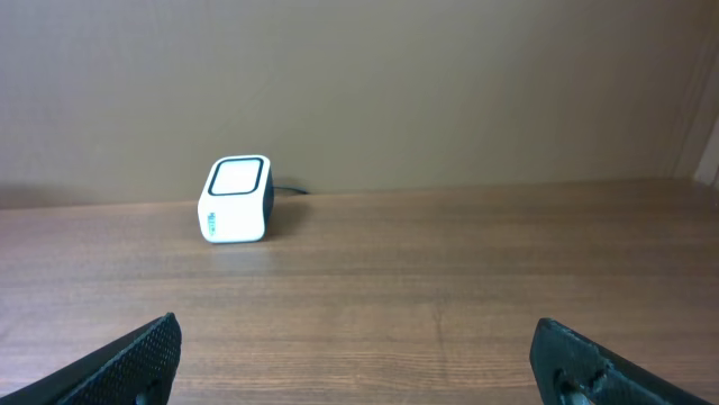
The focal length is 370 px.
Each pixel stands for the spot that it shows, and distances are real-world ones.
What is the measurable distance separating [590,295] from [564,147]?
1.048 feet

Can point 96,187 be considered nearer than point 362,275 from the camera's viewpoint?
No

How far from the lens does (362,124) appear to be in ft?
1.962

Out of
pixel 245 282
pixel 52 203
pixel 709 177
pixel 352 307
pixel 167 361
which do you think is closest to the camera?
pixel 167 361

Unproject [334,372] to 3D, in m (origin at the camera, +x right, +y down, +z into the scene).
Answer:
(-0.018, 0.145, 0.307)

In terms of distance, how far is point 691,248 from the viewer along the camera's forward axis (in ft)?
1.447

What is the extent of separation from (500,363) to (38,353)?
427mm

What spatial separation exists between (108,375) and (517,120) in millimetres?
630

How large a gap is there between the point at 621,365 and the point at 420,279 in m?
0.353

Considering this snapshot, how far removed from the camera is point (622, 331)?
33.0 cm

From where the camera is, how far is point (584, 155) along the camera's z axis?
616mm

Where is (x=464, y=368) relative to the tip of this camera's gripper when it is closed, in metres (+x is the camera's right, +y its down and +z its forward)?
(0.091, 0.105, 0.209)

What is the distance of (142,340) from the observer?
0.079 metres

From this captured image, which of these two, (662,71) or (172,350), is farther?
(662,71)

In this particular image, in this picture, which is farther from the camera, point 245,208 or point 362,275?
point 245,208

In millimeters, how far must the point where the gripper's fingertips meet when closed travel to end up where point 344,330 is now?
271

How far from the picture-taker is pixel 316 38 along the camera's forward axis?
0.542m

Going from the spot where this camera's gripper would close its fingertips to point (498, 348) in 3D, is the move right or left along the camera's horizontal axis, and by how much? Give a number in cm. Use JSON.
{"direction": "right", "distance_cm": 12.5}

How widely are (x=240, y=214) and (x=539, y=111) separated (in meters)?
0.489

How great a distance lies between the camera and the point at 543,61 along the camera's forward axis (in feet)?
1.812

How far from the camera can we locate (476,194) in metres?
0.610

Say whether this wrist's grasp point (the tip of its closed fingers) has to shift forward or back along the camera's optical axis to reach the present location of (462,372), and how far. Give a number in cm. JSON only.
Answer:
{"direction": "forward", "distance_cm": 20.4}

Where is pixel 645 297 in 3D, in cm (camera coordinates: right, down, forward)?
(29.5, 9.8, 36.8)

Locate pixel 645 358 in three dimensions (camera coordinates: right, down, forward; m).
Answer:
(0.243, 0.132, 0.303)

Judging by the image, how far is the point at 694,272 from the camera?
39.9 centimetres

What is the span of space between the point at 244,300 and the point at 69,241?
34.6 centimetres

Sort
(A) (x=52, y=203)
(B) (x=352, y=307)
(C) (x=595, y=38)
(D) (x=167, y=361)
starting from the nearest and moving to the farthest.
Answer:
(D) (x=167, y=361), (B) (x=352, y=307), (C) (x=595, y=38), (A) (x=52, y=203)
